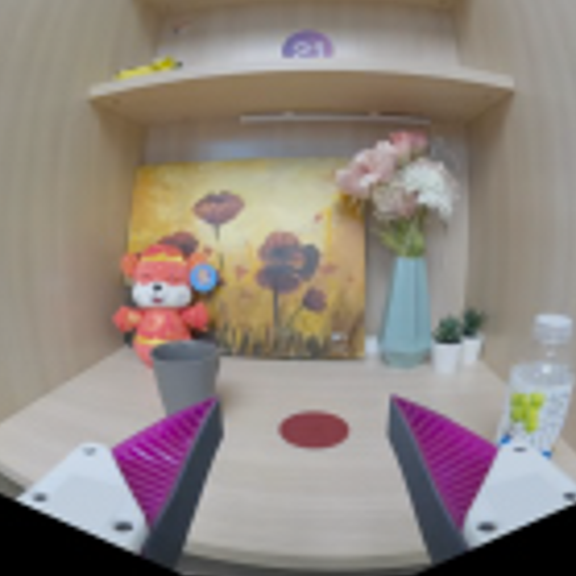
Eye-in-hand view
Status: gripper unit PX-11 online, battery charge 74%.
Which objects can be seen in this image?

A plush toy, a grey cup, a floral painting, a vase of flowers, two small potted plants, a bottle and a dark red disc are visible, with a shelf above.

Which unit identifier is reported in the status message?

PX-11.

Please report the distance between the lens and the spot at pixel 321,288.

Roughly 0.686 meters.

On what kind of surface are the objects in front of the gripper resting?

A pale wood-effect desktop.

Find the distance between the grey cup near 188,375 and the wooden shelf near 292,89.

0.488 meters

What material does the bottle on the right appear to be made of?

The bottle appears to be made of clear plastic.

